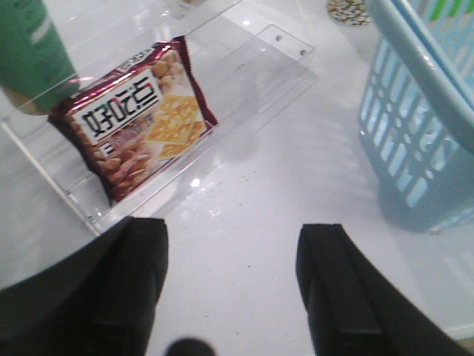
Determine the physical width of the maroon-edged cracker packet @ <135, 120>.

Approximately 13.9 cm.

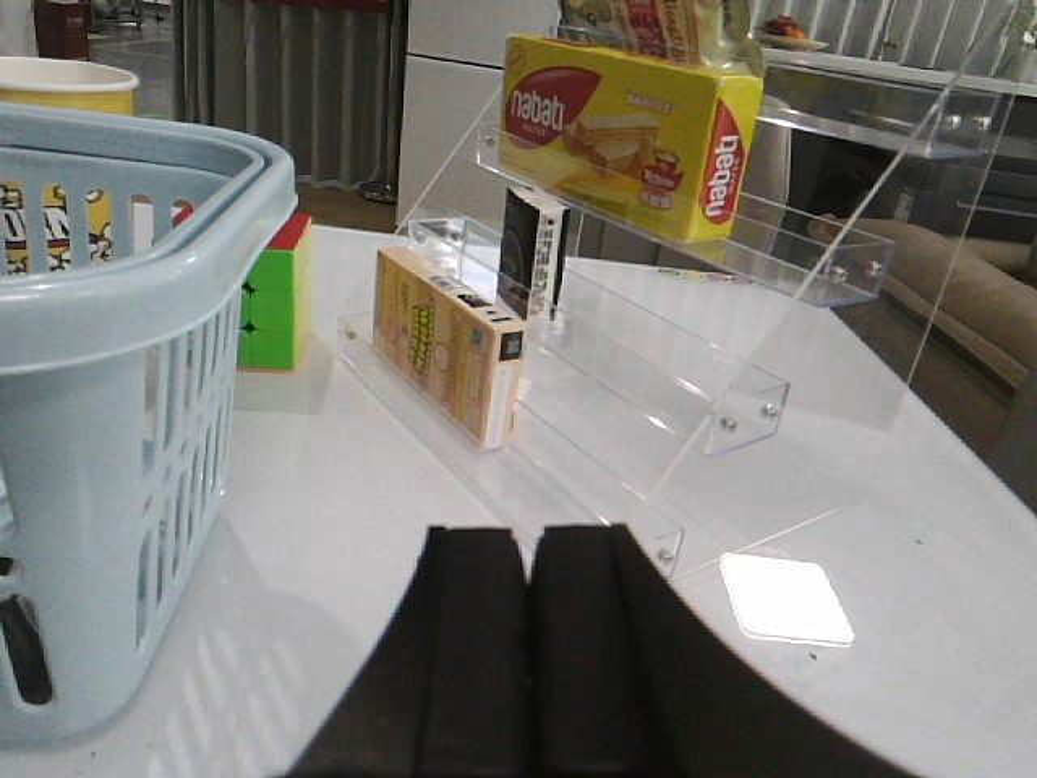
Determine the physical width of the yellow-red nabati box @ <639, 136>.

Approximately 9.2 cm.

